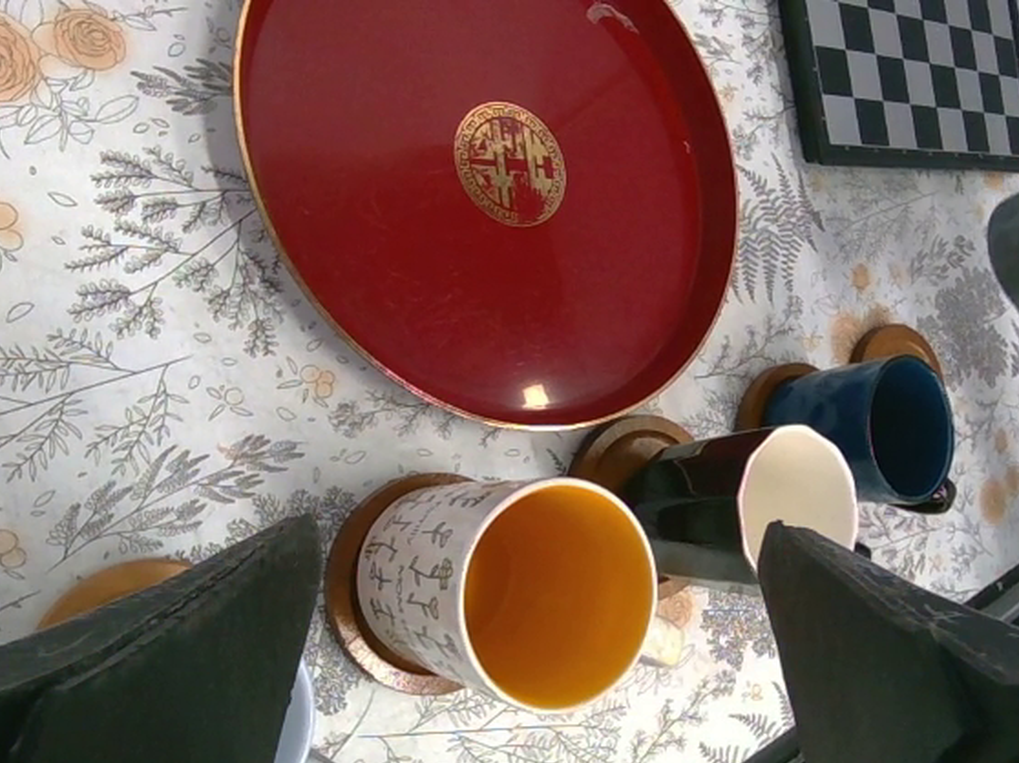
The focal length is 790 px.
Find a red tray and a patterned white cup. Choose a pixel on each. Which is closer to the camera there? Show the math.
Red tray: at (488, 150), depth: about 43.0 cm
Patterned white cup: at (503, 566), depth: about 38.4 cm
Compare the depths: 38.4 < 43.0
Closer to the camera: patterned white cup
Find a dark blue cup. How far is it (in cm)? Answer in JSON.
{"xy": [837, 397], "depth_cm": 47.2}
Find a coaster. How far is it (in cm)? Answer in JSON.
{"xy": [386, 674], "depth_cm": 37.5}
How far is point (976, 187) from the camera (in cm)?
69.5
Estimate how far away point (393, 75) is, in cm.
40.2
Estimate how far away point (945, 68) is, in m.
0.643
